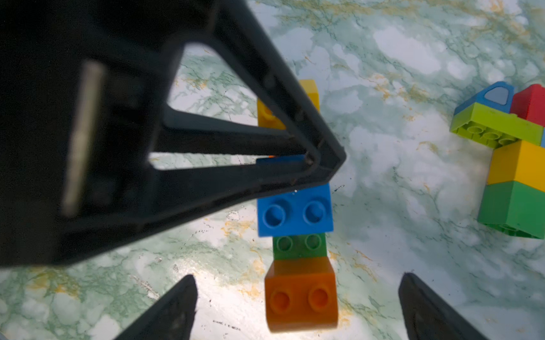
Comparing the brick stick at (x=295, y=212) with the spot at pixel (x=353, y=161), the object at greater depth is the spot at pixel (x=353, y=161).
Measured from the camera, the spot at pixel (x=463, y=335) is 59 millimeters away.
From the lens, the spot at pixel (x=177, y=306) is about 83 millimeters away.
The distance from the camera to the spot at pixel (x=496, y=266) is 186 millimeters.
A straight line from the spot at pixel (x=336, y=300) to the brick stick at (x=295, y=212) would be 39 millimeters long.
Of the spot at pixel (x=336, y=300) and the spot at pixel (x=350, y=235), the one in front from the camera's view is the spot at pixel (x=336, y=300).
The distance from the camera to the spot at pixel (x=453, y=261) is 191 millimeters.
